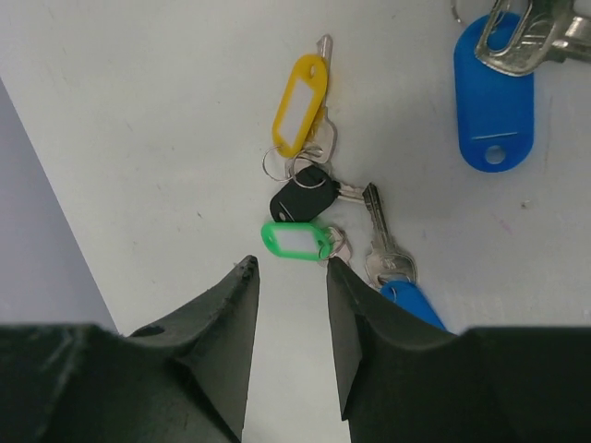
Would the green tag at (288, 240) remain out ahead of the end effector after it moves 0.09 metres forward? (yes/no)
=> no
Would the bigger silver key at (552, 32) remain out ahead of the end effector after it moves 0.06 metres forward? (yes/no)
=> no
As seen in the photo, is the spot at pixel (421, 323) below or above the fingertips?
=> The spot at pixel (421, 323) appears below the fingertips in the photo.
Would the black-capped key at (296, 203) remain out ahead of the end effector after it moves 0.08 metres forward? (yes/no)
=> no
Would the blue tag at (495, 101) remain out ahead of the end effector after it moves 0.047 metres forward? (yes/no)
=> no
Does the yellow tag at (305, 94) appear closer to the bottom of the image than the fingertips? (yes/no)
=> No.
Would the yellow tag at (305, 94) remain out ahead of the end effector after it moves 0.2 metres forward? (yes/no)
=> no
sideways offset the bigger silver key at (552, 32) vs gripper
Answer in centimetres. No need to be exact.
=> Approximately 7 centimetres to the right.
